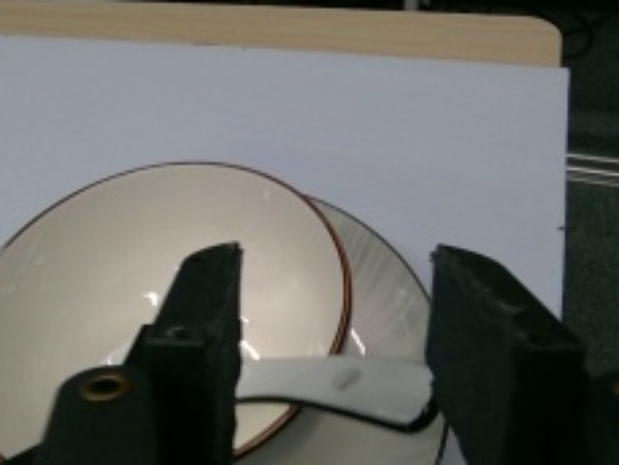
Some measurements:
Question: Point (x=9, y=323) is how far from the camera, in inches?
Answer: 6.8

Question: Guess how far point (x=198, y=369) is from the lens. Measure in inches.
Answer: 2.8

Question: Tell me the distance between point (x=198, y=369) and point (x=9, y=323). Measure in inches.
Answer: 5.1

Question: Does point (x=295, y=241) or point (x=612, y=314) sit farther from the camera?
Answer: point (x=612, y=314)

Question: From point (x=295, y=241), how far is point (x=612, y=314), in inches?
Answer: 37.8

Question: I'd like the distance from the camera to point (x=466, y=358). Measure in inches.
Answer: 3.3

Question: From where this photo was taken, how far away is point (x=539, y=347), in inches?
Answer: 2.7

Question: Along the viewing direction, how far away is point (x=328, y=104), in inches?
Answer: 13.0

